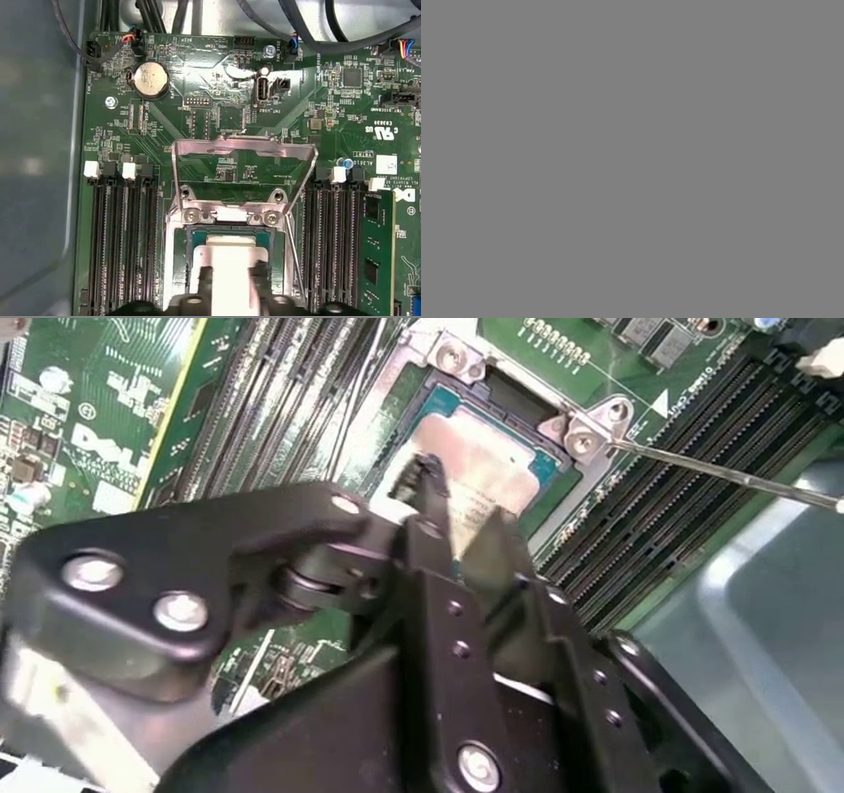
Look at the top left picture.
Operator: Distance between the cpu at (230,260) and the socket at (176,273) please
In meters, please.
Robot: ~0.036 meters
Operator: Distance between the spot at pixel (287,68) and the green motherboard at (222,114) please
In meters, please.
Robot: ~0.049 meters
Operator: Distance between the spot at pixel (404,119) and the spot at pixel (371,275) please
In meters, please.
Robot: ~0.096 meters
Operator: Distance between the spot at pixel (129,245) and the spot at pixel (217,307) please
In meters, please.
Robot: ~0.063 meters
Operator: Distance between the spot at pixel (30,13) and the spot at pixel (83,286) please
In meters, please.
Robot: ~0.145 meters
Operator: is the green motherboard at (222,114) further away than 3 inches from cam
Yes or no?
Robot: yes
